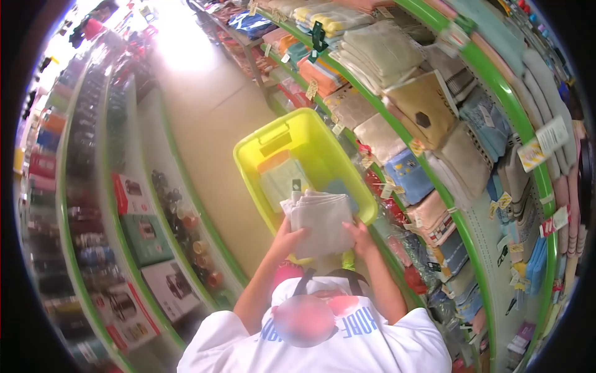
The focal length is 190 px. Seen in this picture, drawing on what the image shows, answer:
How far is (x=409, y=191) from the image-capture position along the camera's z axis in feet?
2.007

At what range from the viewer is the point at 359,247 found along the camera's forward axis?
531 millimetres

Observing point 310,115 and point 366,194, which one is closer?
point 366,194

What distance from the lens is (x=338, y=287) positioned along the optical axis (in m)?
0.517

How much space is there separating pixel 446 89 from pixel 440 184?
0.269 m

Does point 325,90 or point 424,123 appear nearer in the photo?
point 424,123

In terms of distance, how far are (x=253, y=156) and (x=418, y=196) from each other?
0.709m

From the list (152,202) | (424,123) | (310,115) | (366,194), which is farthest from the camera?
(152,202)

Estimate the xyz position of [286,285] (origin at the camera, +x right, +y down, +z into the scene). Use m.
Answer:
(-0.058, 0.361, 0.590)

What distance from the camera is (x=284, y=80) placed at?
1129 mm

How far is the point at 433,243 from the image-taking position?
1.937 feet

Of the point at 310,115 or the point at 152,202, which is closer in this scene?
the point at 310,115

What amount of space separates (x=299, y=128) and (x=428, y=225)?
0.720 m

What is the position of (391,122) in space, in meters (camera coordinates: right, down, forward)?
(0.243, -0.163, 0.465)

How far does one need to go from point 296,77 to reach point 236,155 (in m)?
0.508

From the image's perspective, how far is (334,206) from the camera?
1.875 feet

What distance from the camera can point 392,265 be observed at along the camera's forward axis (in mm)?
1242

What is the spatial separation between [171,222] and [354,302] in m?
1.422

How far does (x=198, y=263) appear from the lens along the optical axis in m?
1.168

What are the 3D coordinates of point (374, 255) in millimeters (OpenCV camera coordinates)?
(201, 209, 484)

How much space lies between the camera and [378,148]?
2.260 feet

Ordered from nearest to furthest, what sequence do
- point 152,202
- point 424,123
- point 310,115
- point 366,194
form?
point 424,123 < point 366,194 < point 310,115 < point 152,202

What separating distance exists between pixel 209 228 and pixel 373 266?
1.296 meters
